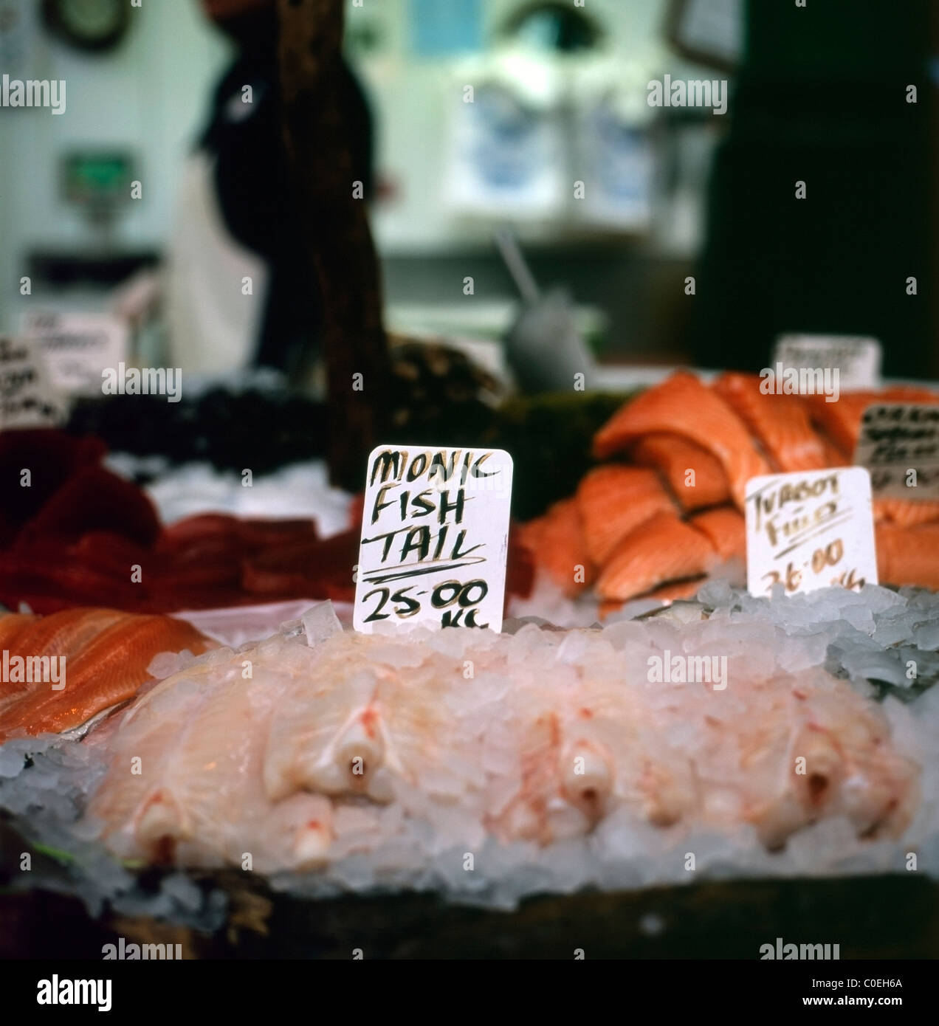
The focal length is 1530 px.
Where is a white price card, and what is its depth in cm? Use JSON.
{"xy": [434, 538], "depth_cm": 107.2}
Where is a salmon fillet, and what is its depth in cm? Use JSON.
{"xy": [688, 423], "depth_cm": 137.0}
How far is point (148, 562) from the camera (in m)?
1.304
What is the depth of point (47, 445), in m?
1.395
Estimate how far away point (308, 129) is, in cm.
130.4
